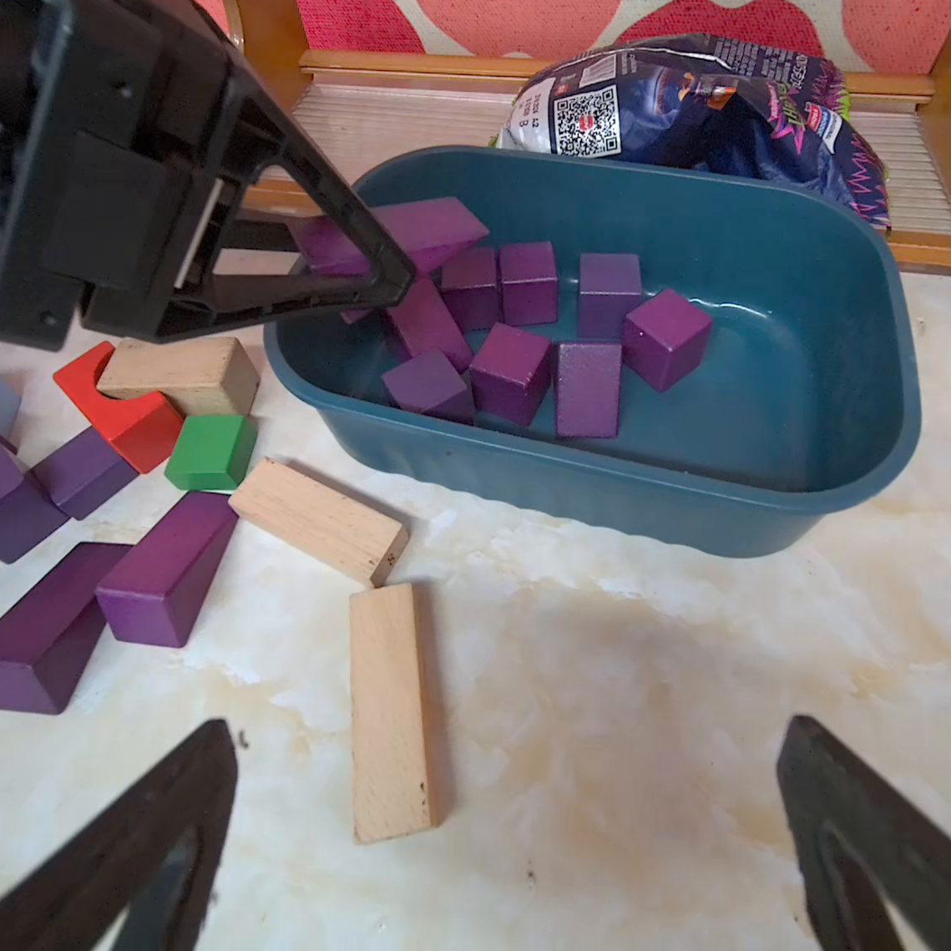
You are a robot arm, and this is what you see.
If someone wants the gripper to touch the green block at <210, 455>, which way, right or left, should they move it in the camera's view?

Left

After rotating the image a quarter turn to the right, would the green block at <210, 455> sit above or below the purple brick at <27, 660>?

Below

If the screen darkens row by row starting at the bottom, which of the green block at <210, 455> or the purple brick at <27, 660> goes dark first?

The purple brick

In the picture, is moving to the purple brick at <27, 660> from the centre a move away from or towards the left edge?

Towards

